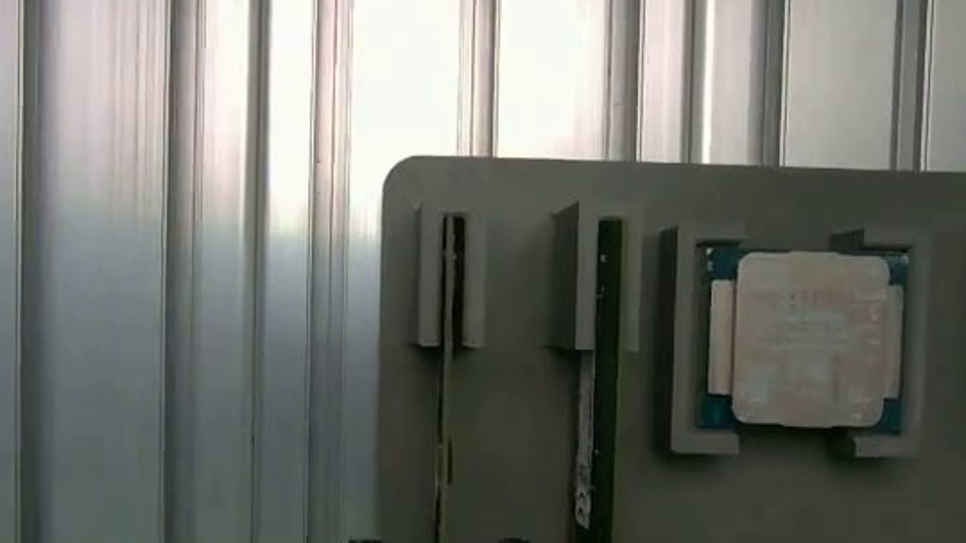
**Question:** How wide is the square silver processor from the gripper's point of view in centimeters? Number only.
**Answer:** 4.2

